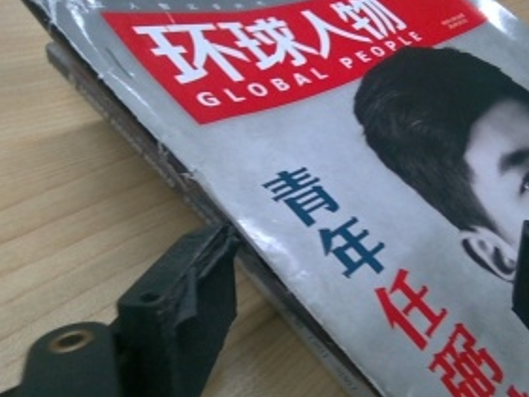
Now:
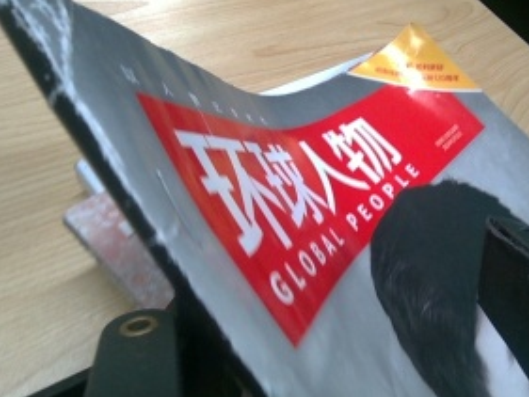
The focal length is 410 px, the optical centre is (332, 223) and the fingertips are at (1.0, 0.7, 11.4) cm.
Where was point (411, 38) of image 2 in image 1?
out of view
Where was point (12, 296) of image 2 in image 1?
[5, 141]
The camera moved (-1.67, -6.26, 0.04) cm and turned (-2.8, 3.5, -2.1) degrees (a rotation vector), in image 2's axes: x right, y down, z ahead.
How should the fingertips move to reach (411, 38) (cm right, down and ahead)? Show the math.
Match in image 1: out of view, so can't triangulate
Depth by eye ≈ 21.0 cm
Right of the camera = (x − centre x) × depth ÷ focal length = (411 − 332) × 21.0 ÷ 410 = 4.0 cm
Down from the camera = (y − centre y) × depth ÷ focal length = (38 − 223) × 21.0 ÷ 410 = -9.5 cm
From the fingertips = (right, down, depth) − fingertips = (4.0, -9.5, 21.0) − (1.0, 0.7, 11.4) = (3.0, -10.2, 9.6) cm
Between the fingers? no
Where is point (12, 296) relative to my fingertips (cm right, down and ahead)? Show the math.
Match in image 1: (5, 141)
Lens distortion: small
Without the rotation = (5, 141) rotated by (2.8, -3.5, 2.1) degrees = (-39, 102)
Shift in y = 102 − 296 = -194 px
Pixels from centre = 102 − 223 = -121 px
Depth = (focal length × move down − pixels from centre × move ahead) ÷ shift = (410 × (-6.26) − (-121) × 0.04) ÷ (-194) = (-2566.6 − (-4.84)) ÷ (-194) = -2561.76 ÷ (-194) = 13.2 cm
Right of the camera = (x − centre x) × depth ÷ focal length = (12 − 332) × 13.2 ÷ 410 = -10.3 cm
Down from the camera = (y − centre y) × depth ÷ focal length = (296 − 223) × 13.2 ÷ 410 = 2.4 cm
From the fingertips = (right, down, depth) − fingertips = (-10.3, 2.4, 13.2) − (1.0, 0.7, 11.4) = (-11.3, 1.7, 1.8) cm
Between the fingers? no
